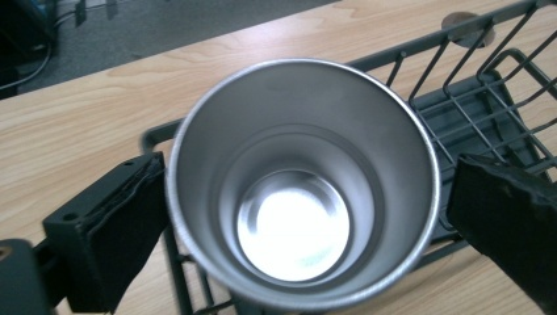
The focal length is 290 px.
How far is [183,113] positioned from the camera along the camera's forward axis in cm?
24.7

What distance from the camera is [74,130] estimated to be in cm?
24.2

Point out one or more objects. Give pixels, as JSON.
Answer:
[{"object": "shiny steel cup", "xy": [368, 131]}, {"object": "black wire basket", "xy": [474, 106]}]

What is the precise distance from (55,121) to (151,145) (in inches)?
7.40

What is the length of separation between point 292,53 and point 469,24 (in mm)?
159

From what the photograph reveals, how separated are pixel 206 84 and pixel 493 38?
10.79 inches

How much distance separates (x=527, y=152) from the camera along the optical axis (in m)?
0.19

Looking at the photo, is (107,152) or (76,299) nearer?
(76,299)

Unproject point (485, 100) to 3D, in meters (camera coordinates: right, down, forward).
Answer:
(0.143, -0.040, 0.195)

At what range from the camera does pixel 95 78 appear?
26.5 centimetres

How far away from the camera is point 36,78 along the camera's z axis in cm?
106.7

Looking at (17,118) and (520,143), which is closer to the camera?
(520,143)

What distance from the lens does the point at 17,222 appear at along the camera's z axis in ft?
0.70

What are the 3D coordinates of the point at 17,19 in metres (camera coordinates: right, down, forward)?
(-0.893, -0.475, 0.972)

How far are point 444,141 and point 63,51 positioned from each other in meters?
1.39

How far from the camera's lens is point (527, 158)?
0.629 ft

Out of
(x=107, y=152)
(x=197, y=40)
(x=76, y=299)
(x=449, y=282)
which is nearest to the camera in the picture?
(x=76, y=299)

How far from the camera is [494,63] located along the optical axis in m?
0.20
